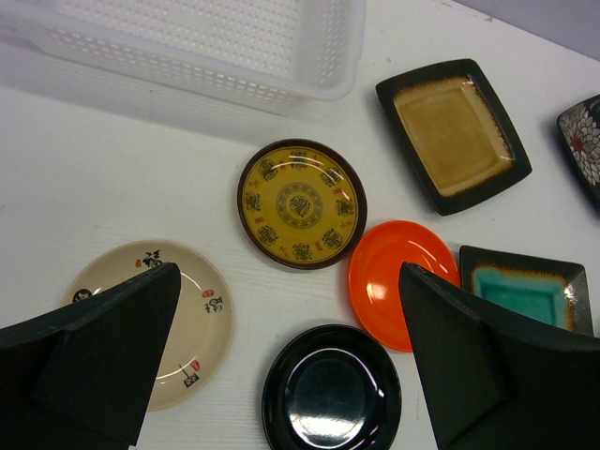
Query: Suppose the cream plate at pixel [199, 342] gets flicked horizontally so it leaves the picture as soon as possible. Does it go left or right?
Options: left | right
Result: left
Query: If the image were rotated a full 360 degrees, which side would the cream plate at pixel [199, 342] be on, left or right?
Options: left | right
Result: left
